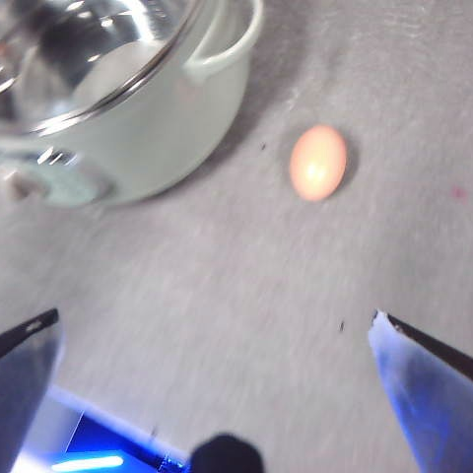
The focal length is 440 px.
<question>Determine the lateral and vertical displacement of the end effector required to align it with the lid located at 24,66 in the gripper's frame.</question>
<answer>Left by 18.1 centimeters, then up by 6.8 centimeters.</answer>
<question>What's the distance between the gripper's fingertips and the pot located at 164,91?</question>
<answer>Approx. 19.7 centimeters.</answer>
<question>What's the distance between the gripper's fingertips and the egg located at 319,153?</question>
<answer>Approx. 23.7 centimeters.</answer>
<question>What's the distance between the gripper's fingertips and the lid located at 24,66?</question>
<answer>Approx. 38.5 centimeters.</answer>
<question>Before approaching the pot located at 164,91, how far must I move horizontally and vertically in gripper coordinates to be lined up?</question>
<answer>Left by 3.5 centimeters, then up by 5.5 centimeters.</answer>
